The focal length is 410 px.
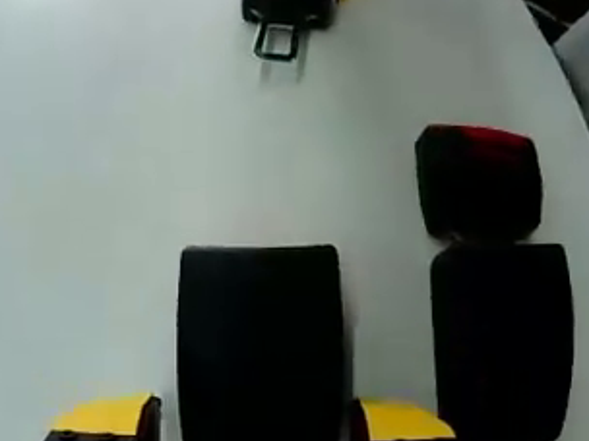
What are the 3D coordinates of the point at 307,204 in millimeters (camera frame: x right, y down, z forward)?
(5, -7, 168)

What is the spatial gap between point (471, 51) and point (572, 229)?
12.0 centimetres

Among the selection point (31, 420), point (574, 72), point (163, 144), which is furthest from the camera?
point (574, 72)

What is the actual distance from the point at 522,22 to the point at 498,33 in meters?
0.038

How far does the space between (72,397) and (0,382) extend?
0.113 ft

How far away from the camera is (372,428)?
8.8 cm

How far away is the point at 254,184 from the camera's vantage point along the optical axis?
0.170 m

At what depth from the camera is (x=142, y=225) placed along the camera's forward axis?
0.158m

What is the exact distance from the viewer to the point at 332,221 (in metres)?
0.165

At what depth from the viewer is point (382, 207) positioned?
6.68 inches

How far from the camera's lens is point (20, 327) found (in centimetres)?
13.4

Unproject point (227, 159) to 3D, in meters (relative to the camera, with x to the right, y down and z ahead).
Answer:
(-0.029, -0.026, 0.174)

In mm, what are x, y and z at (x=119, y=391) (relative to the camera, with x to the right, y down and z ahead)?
(-62, 64, 130)

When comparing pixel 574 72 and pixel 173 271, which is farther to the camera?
pixel 574 72

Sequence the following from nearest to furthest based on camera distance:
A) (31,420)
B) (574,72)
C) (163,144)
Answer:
(31,420)
(163,144)
(574,72)

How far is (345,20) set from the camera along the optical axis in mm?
220

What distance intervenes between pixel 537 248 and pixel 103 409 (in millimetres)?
152

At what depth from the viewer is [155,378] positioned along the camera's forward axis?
0.134 m

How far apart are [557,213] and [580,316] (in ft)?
0.171

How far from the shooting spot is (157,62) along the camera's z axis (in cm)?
19.6

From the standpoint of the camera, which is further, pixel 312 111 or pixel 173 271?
pixel 312 111

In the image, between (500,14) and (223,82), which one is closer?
(223,82)

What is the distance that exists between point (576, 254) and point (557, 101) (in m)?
0.101
